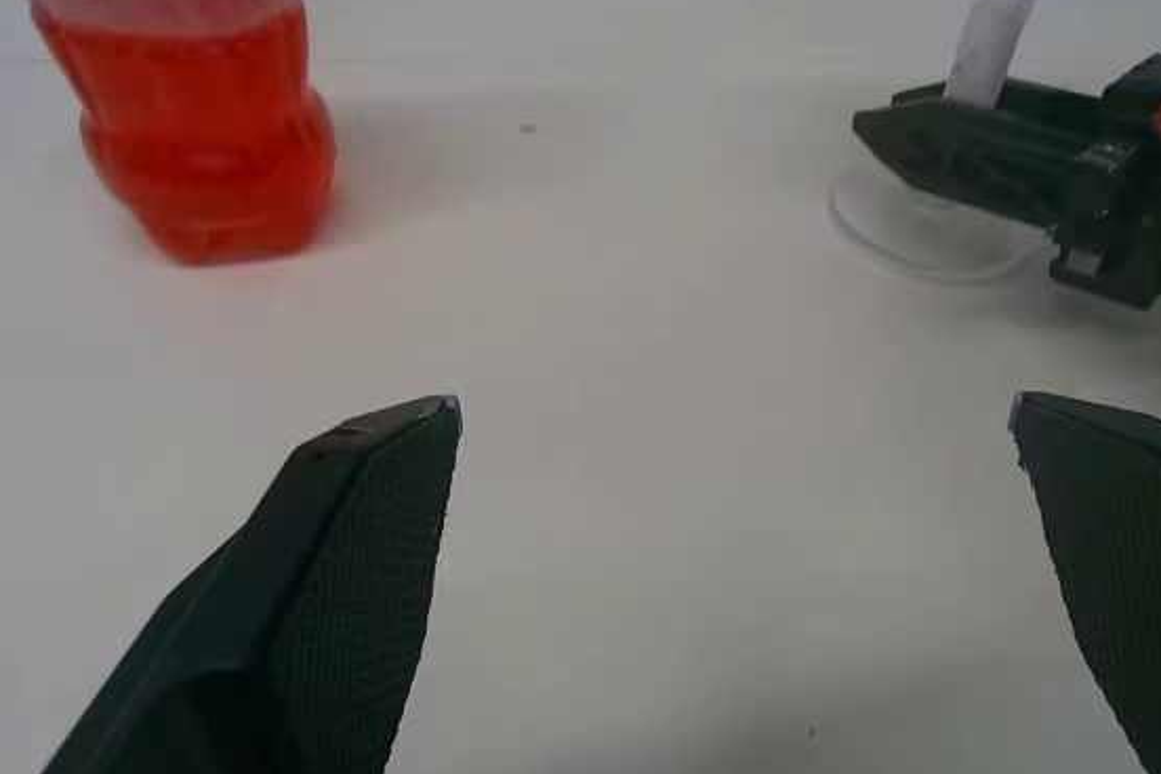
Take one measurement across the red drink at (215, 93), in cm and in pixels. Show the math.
Physical span ≈ 5.6 cm
Edges: (82, 124), (306, 73)
Span in the image = √((306 - 82)² + (124 - 73)²) = 230 px
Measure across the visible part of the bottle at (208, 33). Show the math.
Physical span ≈ 5.6 cm
Edges: (60, 64), (305, 13)
Span in the image = √((305 - 60)² + (64 - 13)²) = 250 px
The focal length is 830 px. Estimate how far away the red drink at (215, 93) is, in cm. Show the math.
Distance = focal length · physical span / span in the image = 830 · 5.6 / 230 = 20.2 cm
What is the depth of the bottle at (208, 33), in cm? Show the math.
Distance = focal length · physical span / span in the image = 830 · 5.6 / 250 = 18.6 cm
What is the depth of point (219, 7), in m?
0.19
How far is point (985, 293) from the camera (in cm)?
26.1
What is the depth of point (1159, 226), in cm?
21.1
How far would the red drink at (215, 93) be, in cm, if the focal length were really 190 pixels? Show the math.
Distance = focal length · physical span / span in the image = 190 · 5.6 / 230 = 4.6 cm
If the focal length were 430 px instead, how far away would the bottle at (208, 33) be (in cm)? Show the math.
Distance = focal length · physical span / span in the image = 430 · 5.6 / 250 = 9.6 cm
